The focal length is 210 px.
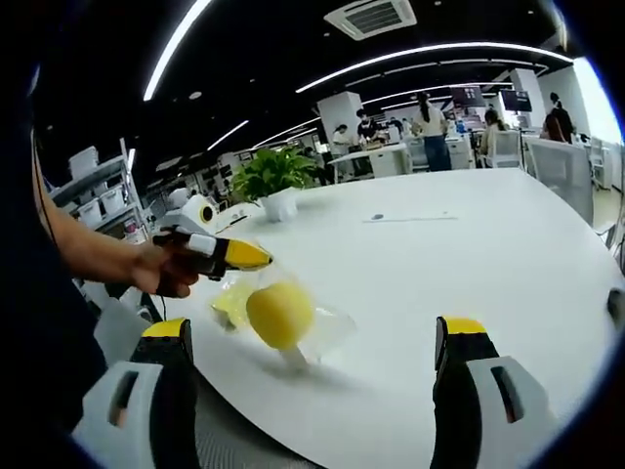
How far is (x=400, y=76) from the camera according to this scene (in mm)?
4091

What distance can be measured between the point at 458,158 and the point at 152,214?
23.674 ft

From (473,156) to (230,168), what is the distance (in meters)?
5.949

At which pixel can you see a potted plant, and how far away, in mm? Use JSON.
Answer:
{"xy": [274, 181], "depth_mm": 824}

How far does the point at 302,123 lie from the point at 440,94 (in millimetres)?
4496

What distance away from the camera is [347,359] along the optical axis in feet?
0.747

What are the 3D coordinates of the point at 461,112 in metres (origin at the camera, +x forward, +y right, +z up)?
(2.115, 2.216, 1.764)

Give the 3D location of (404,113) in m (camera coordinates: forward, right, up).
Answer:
(5.344, 2.896, 3.712)

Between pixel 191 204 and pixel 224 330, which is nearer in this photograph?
pixel 191 204

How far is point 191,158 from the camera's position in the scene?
16.904ft

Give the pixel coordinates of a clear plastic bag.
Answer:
(312,326)

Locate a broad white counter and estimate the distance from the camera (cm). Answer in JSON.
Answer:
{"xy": [470, 294], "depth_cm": 23.7}

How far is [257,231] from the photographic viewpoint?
87.4 centimetres

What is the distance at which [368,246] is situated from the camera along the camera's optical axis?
47.7 centimetres

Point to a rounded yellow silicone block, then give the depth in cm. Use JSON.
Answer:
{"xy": [279, 316], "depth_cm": 18.5}

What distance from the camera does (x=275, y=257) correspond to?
22.84 inches

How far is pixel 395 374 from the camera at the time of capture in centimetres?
18.2

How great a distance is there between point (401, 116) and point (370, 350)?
22.902 feet

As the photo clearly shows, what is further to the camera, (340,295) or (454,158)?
(454,158)

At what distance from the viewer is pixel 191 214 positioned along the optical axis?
252 mm
